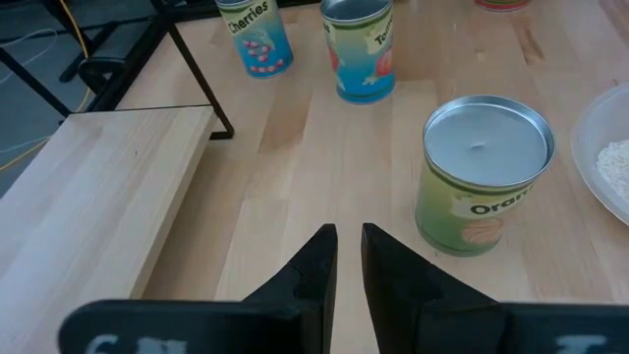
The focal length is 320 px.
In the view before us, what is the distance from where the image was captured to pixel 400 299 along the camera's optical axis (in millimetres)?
67

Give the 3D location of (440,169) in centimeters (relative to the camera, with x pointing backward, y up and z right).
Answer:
(-17.6, 0.6, 6.8)

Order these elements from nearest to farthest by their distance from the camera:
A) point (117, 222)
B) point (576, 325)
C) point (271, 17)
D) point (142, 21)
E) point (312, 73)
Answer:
point (576, 325) → point (117, 222) → point (271, 17) → point (312, 73) → point (142, 21)

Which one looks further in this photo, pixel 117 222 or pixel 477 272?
pixel 117 222

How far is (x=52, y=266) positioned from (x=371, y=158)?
11.20 inches

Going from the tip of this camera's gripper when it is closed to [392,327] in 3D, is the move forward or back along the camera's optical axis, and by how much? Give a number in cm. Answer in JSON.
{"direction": "back", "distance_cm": 3.7}

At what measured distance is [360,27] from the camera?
28.2 centimetres

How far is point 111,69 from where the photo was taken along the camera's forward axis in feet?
1.522

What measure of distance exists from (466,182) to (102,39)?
3399 mm

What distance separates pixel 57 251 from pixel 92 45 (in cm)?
315.6

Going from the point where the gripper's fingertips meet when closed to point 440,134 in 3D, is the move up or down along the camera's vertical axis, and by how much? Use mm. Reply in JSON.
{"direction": "up", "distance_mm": 47}

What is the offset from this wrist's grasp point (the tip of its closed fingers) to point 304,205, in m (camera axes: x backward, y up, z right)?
(-0.183, -0.003, -0.022)

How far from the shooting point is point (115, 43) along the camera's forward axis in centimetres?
261.4

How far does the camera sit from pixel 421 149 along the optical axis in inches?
11.89

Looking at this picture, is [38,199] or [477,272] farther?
[38,199]

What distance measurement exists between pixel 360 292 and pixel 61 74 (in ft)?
10.269

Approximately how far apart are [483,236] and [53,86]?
3.088 m

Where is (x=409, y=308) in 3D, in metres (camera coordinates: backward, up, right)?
(-0.063, -0.025, 0.018)

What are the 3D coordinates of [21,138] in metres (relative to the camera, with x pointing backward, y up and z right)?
(-2.041, 0.274, -1.921)

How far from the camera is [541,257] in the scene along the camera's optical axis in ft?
0.745

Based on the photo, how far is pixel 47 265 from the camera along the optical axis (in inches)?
9.97

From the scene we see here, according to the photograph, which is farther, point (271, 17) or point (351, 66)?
point (271, 17)

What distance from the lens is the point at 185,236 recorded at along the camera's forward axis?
29.8cm

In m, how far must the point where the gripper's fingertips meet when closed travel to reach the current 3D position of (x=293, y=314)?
0.076

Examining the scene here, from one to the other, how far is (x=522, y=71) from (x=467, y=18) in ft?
0.390

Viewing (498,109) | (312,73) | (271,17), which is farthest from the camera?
(312,73)

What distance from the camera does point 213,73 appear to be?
1.472 ft
